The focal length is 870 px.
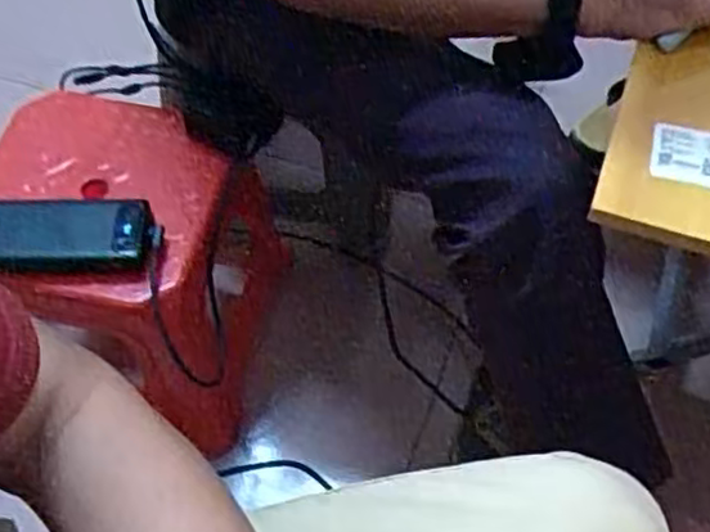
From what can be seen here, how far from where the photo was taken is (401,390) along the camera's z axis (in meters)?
1.052

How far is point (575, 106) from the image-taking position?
0.740 m

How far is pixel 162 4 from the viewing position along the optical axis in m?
0.817

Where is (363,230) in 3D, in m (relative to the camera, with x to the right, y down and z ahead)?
(0.010, -0.041, 0.994)

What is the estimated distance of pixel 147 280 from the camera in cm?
78.1

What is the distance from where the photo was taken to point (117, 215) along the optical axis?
0.790 m

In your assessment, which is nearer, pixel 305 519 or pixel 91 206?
pixel 305 519

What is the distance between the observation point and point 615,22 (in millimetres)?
654

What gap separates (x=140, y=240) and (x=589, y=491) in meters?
0.476

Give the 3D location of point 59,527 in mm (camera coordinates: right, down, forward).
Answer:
(-133, 118, 393)

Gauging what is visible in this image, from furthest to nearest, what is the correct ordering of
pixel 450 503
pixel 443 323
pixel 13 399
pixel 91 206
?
pixel 443 323 > pixel 91 206 > pixel 450 503 > pixel 13 399

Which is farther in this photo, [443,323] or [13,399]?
[443,323]

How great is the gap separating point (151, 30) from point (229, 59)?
0.094m

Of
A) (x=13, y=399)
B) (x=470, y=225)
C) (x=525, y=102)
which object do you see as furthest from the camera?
(x=470, y=225)

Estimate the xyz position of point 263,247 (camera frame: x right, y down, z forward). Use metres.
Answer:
(-0.112, -0.023, 1.059)

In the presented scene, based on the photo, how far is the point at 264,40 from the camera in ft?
2.550

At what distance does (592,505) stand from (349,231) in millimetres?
582

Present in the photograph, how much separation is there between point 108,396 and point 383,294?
641mm

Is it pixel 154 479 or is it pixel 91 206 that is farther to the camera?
pixel 91 206

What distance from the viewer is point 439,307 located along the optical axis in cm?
100.1

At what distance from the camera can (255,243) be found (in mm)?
1061

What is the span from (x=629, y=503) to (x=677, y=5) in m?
0.364

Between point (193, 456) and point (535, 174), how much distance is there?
47.1cm
